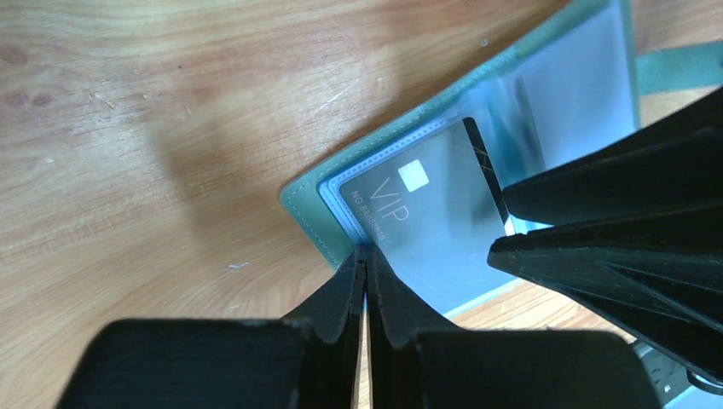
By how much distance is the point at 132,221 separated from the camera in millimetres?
116

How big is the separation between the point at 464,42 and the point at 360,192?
0.069 metres

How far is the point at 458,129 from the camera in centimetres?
14.1

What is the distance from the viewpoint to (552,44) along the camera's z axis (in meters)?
0.146

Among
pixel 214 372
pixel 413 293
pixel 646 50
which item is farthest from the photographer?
pixel 646 50

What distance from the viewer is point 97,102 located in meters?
0.102

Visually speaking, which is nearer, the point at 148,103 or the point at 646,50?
the point at 148,103

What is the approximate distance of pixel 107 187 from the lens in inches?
4.34

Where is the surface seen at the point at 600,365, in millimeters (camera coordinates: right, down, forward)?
(20, 13, 31)

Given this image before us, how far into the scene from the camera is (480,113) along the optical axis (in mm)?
145

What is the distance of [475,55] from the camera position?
142 mm

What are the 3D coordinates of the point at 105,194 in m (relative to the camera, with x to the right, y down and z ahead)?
(-0.080, -0.004, 0.111)

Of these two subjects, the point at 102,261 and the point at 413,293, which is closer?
the point at 413,293

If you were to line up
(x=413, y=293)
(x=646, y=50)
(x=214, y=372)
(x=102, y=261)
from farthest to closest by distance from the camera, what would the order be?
(x=646, y=50)
(x=102, y=261)
(x=413, y=293)
(x=214, y=372)

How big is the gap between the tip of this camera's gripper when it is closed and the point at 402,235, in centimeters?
1.7

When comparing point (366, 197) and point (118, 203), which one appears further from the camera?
point (366, 197)

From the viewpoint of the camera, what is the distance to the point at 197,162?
118 millimetres

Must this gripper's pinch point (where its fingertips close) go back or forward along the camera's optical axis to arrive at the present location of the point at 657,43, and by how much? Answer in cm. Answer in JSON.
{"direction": "forward", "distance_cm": 2.9}

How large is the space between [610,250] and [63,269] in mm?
162

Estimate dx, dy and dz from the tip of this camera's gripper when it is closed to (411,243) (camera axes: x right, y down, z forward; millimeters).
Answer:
(19, -3, 3)

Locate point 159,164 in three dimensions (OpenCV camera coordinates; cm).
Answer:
(-6.5, -1.3, 11.4)

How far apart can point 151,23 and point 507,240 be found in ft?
0.423

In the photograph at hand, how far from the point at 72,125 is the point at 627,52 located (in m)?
0.208

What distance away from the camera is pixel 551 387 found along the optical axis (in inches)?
1.18

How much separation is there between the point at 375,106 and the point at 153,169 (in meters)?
0.076

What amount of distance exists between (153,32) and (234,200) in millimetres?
54

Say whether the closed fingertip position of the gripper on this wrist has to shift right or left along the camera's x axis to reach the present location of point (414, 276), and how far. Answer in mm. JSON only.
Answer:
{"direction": "right", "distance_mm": 22}
